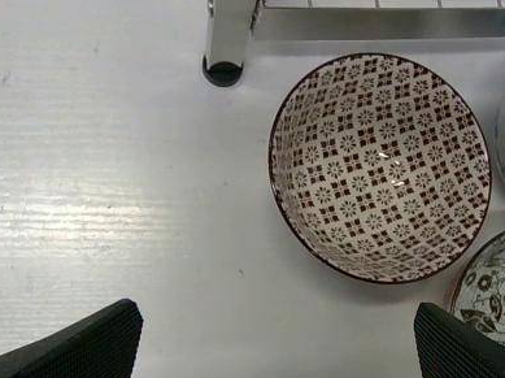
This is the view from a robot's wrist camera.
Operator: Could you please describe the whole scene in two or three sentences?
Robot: A white bowl with a dark reddish-brown flower and diamond pattern sits on a pale, glossy surface. Part of another dish with a dark leafy design shows at the lower right, and a metal frame with a dark-tipped leg stands at the top. Two dark gripper fingers reach in from the bottom corners.
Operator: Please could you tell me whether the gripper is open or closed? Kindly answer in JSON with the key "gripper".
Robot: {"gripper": "open"}
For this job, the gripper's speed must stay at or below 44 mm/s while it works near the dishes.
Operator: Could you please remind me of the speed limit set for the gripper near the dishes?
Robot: The gripper's speed limit near the dishes is 44 mm/s.
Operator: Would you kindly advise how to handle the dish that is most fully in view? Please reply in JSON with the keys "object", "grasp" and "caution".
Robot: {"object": "patterned bowl", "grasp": "pinch the rim gently, with one finger inside and one outside", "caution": "it may be breakable, so use light force and avoid knocking nearby items"}
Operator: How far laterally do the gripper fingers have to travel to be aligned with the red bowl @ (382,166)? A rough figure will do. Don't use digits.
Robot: right by five centimetres
